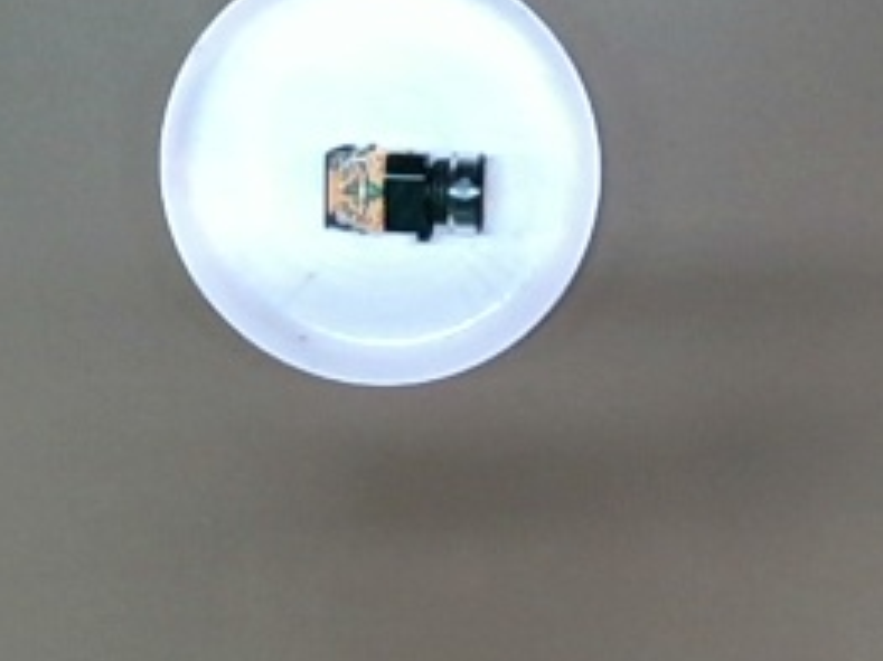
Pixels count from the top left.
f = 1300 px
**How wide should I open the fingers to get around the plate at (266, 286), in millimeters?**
About 186 mm across.

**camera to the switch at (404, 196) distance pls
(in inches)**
The camera is 21.7 in from the switch at (404, 196).

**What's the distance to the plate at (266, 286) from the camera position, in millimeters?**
570 mm from the camera.

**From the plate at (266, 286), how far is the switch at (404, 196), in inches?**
3.0 in

